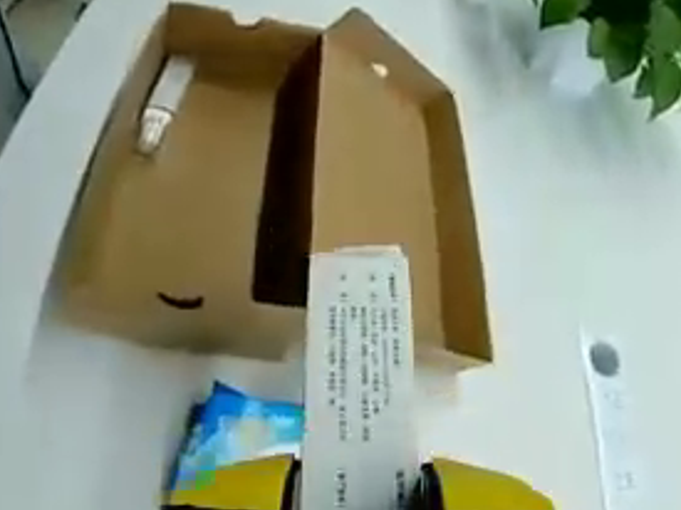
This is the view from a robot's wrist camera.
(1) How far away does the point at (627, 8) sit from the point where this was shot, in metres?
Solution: It's 0.530 metres away.
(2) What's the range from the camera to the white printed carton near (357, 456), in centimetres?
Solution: 11.2 centimetres, roughly.
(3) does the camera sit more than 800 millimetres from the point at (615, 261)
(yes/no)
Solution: no
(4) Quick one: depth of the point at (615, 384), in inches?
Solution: Close to 18.4 inches.
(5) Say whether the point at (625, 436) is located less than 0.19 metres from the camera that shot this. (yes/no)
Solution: no
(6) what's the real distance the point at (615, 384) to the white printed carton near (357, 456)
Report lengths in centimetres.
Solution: My estimate is 45.6 centimetres.
